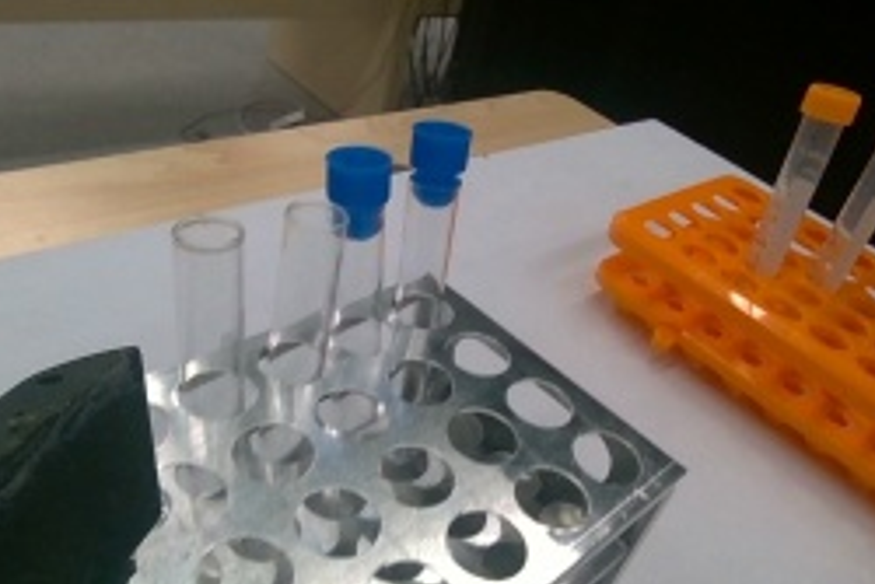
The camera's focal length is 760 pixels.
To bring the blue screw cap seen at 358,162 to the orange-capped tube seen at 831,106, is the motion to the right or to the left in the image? right
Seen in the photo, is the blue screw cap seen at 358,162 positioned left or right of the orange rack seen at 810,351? left
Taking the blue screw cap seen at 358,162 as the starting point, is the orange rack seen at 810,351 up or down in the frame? down
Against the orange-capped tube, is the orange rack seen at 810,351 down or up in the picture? down
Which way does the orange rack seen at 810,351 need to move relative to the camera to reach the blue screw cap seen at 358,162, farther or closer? closer
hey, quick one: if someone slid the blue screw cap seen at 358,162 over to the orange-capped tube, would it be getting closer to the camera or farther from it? farther
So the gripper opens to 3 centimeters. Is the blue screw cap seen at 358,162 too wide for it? No.
